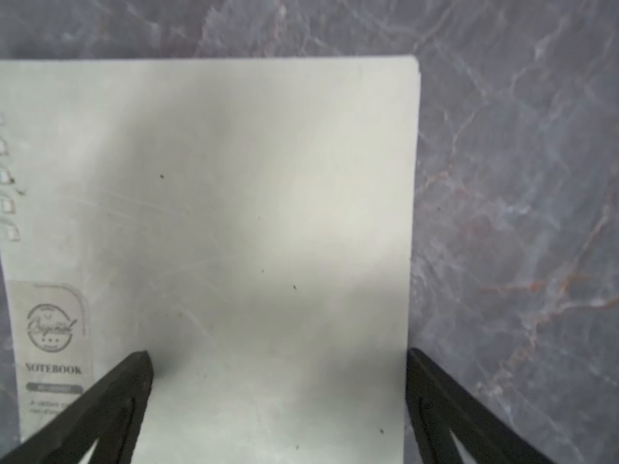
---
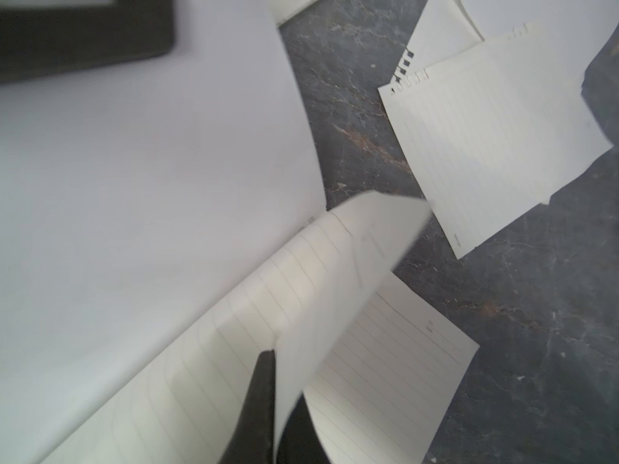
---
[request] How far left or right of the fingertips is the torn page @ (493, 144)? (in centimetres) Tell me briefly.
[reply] Estimate: 14.2cm to the right.
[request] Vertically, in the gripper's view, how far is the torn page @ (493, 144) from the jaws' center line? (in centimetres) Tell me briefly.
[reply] Estimate: 5.6cm up.
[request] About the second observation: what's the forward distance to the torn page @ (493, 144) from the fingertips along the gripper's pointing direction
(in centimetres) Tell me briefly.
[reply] Estimated 11.4cm.
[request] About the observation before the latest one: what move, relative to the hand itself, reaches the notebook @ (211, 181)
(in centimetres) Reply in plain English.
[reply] 2.4cm to the left, 6.0cm up and 2.7cm forward in the hand's frame.
